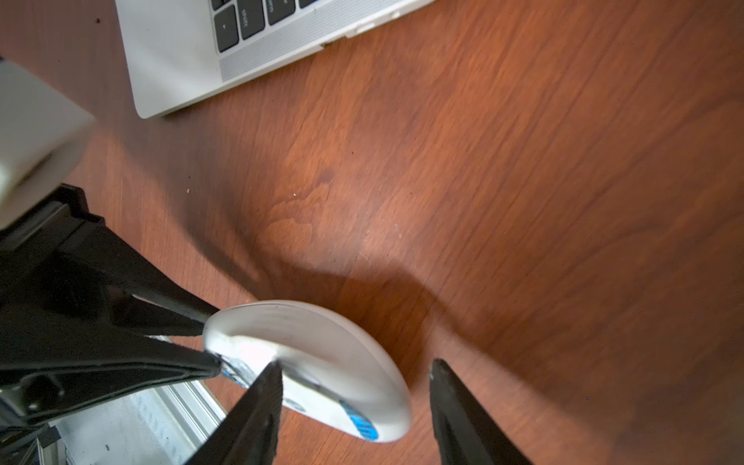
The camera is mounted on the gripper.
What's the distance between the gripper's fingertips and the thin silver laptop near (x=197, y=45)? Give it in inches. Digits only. 7.2
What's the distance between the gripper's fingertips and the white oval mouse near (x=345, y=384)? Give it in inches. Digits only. 0.4
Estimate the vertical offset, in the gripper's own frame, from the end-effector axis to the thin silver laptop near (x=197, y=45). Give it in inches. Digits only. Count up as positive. 4.3
